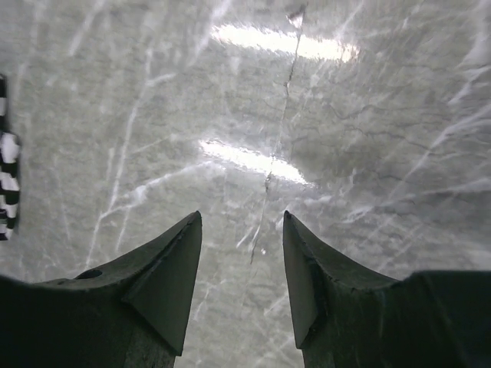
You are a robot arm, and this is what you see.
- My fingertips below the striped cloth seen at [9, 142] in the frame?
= yep
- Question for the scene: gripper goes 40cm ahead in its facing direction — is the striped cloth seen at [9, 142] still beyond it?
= nope
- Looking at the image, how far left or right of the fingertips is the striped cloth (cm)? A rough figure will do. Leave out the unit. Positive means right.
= -25
